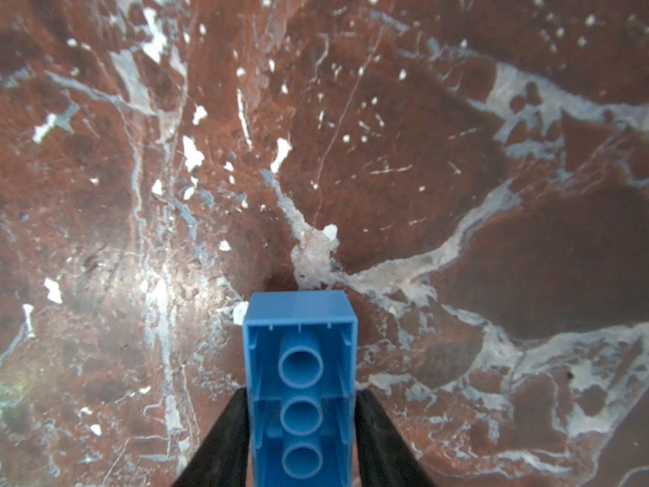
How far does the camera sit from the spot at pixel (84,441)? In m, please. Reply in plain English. Roughly 0.101 metres from the viewpoint.
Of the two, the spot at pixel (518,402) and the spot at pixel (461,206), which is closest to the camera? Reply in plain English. The spot at pixel (461,206) is closer to the camera.
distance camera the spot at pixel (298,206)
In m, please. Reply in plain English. Around 0.092 metres.
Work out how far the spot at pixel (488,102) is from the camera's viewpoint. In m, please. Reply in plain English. I'd say 0.093 metres.
